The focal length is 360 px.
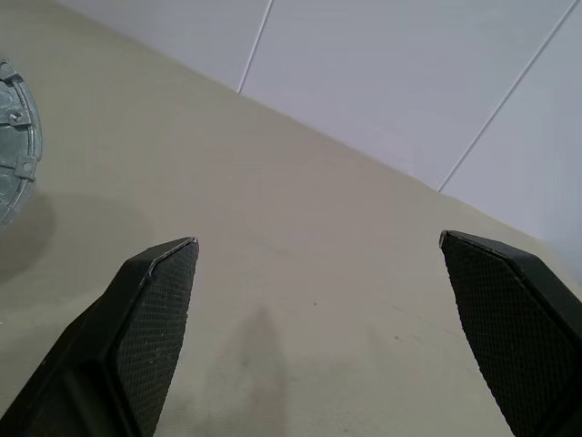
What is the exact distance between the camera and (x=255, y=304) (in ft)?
0.70

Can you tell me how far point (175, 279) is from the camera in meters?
0.09

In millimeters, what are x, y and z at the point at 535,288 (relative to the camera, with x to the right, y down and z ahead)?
(47, 13, 67)

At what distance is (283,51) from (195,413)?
54.9 centimetres

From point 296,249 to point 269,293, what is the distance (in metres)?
0.06

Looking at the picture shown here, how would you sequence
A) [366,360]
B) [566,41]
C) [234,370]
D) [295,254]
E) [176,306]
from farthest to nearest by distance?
[566,41] > [295,254] > [366,360] > [234,370] > [176,306]

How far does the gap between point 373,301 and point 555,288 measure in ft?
0.65

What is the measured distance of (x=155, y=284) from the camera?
0.07 m

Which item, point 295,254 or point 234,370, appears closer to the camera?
point 234,370

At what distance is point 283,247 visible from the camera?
0.27m

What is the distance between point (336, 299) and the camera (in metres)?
0.25

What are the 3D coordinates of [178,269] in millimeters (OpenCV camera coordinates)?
(-27, 13, 89)

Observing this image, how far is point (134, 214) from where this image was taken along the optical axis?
0.769 feet

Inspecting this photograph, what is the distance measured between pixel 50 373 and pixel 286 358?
147 millimetres

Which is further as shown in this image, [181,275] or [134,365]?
[181,275]

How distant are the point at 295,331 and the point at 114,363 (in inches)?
6.23

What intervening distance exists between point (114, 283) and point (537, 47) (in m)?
0.63

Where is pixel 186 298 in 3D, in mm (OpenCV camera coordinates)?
(-27, 21, 97)

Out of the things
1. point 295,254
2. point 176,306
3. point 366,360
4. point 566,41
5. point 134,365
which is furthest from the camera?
point 566,41

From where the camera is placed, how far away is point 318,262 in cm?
27.5

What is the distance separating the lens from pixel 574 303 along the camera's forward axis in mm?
64

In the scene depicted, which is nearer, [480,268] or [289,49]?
[480,268]

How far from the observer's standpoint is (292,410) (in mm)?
166
